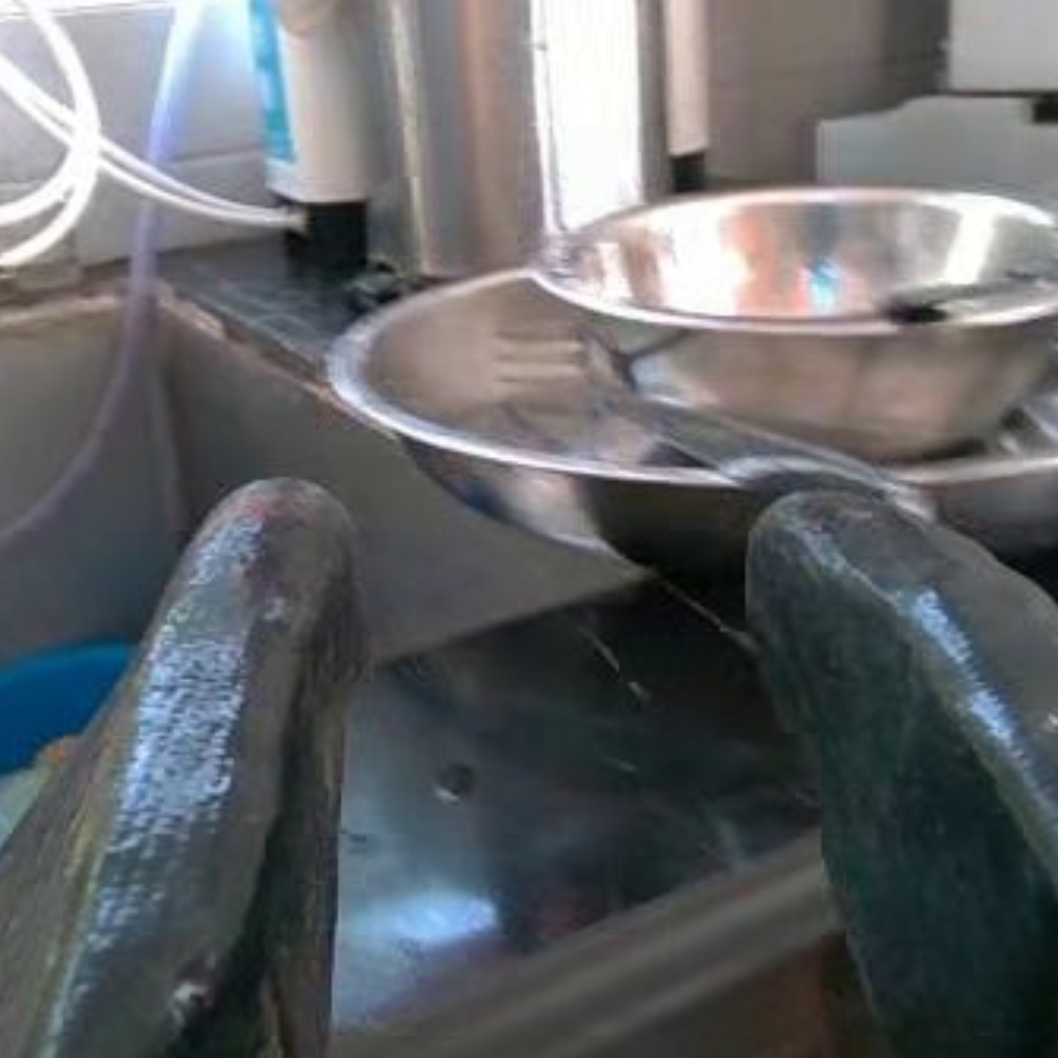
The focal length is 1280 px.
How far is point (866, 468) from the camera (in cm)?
20.5
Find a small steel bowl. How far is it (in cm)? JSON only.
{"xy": [778, 339], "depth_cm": 24.3}
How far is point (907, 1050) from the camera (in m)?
0.075
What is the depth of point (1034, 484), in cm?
20.5
